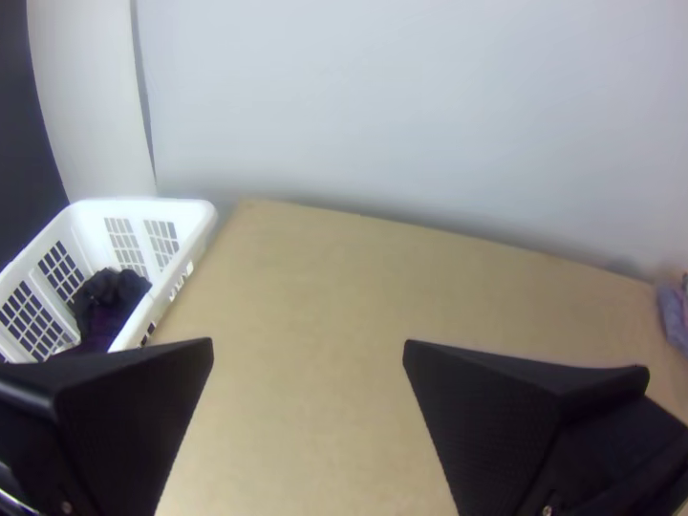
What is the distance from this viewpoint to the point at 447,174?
70.4 cm

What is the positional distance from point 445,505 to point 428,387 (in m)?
0.25

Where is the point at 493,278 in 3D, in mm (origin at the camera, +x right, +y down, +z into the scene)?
(238, 31, 484)

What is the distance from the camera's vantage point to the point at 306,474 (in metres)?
0.25

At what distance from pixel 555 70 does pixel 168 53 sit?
885 millimetres

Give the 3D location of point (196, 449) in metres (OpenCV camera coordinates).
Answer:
(-0.135, 0.183, 0.252)

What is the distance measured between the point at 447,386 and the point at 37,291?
74.1 cm

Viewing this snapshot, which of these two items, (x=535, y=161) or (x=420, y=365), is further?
(x=535, y=161)

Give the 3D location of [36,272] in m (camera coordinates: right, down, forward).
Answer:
(-0.612, 0.027, 0.446)

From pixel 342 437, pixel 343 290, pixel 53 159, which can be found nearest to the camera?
pixel 342 437

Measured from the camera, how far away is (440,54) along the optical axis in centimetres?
54.5

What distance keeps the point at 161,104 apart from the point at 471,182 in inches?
31.68

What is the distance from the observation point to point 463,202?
737 mm

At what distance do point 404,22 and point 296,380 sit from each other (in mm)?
643

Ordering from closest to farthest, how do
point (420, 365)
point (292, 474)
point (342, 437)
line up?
point (420, 365) → point (292, 474) → point (342, 437)

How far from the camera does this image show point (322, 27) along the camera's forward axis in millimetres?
548

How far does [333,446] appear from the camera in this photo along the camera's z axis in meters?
0.28

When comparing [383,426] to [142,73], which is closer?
[383,426]

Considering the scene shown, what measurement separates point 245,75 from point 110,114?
1.599ft

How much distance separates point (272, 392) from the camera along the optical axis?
0.31 metres

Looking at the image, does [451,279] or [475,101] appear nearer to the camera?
[451,279]

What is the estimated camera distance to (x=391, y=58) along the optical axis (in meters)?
0.57

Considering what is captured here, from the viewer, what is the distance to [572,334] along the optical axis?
408 millimetres
